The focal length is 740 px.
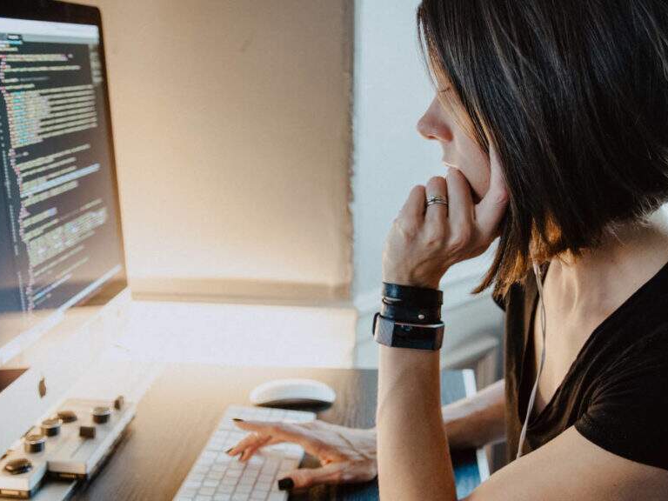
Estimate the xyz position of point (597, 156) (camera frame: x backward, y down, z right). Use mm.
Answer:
(-814, -105, 293)

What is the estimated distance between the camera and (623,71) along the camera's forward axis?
2.54 ft

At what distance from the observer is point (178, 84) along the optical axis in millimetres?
1320

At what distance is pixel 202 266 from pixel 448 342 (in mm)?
606

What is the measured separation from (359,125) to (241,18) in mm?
275

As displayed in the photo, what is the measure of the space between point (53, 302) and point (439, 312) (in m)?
0.49

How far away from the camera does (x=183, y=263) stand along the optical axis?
1.41 metres

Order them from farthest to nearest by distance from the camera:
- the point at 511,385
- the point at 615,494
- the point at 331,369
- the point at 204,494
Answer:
the point at 331,369, the point at 511,385, the point at 204,494, the point at 615,494

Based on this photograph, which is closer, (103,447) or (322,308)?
(103,447)

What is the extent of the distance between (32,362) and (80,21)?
45 cm

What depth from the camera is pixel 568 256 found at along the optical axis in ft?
3.14

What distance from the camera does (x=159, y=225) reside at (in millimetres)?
1399

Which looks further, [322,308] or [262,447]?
[322,308]

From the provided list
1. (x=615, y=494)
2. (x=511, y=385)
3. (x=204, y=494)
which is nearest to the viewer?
(x=615, y=494)

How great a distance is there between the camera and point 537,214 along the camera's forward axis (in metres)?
0.87

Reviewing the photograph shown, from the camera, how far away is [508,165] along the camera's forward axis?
33.5 inches

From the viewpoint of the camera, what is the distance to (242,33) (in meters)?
1.28

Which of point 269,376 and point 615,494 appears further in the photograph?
point 269,376

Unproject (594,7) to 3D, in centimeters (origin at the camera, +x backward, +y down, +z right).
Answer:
(-77, -26, 27)

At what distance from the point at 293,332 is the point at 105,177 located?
0.48m

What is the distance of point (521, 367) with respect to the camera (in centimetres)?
109

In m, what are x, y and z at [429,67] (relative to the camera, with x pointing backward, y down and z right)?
(-0.90, -0.22, 0.12)

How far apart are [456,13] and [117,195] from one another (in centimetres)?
60
